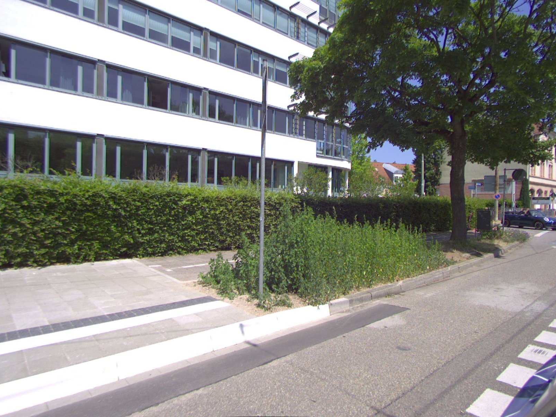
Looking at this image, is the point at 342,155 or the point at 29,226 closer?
the point at 29,226

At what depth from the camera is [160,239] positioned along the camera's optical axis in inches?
336

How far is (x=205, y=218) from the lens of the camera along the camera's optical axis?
9.34m

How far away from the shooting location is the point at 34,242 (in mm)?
6728

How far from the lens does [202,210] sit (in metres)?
9.24

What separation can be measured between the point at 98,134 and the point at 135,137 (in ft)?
5.19

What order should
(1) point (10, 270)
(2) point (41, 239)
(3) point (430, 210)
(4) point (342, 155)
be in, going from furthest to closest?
(4) point (342, 155) > (3) point (430, 210) > (2) point (41, 239) > (1) point (10, 270)

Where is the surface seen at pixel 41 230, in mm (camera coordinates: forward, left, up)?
(6777, 4750, -419)

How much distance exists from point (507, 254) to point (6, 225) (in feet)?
45.4

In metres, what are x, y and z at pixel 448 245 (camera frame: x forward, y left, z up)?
(11.43, -5.54, -1.17)

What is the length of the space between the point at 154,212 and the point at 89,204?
4.88 ft

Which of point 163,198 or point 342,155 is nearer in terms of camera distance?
point 163,198

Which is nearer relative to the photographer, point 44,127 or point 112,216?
point 112,216

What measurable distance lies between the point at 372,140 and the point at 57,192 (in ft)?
26.9

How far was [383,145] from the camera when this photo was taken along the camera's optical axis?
33.6 feet

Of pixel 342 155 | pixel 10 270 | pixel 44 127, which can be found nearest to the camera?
pixel 10 270

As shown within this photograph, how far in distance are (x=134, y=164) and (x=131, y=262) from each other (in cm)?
1456

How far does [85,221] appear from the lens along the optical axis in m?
7.35

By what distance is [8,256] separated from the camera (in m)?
6.53

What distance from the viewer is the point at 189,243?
911 cm

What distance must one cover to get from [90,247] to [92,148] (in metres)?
8.77

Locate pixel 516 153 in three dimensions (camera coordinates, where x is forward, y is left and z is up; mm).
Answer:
(15113, -10191, 2285)

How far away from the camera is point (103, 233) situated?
300 inches
